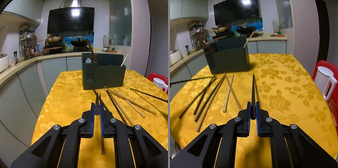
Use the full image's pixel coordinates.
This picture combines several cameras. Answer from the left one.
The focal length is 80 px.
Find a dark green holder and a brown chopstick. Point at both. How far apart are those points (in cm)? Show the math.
Dark green holder: pixel (106, 76), depth ≈ 36.3 cm
Brown chopstick: pixel (92, 51), depth ≈ 27.5 cm
Offset in the image plane ≈ 10.3 cm
Depth offset = 36.3 - 27.5 = 8.8 cm
Total distance = √(offset in the image plane² + depth offset²) = √(10.3² + 8.8²) = 13.5 cm
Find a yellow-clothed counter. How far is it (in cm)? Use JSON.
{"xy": [65, 98], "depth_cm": 31.2}
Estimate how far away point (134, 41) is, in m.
0.746
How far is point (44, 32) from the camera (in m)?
1.043
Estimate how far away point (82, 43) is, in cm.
104.6
